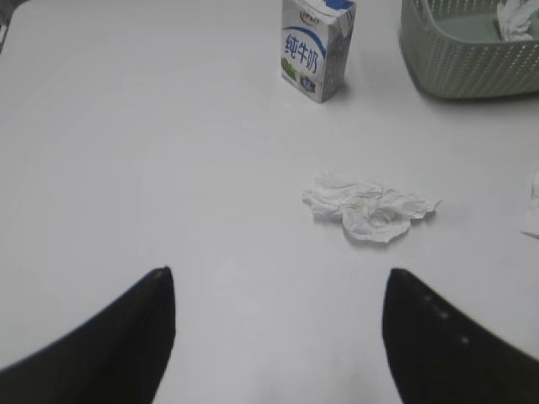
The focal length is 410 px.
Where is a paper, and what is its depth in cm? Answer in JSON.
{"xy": [375, 212], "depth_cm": 37.9}
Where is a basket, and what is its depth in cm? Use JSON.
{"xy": [457, 56], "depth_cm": 38.6}
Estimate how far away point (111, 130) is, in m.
0.454
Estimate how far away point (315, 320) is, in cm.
34.9
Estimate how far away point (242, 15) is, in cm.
53.8
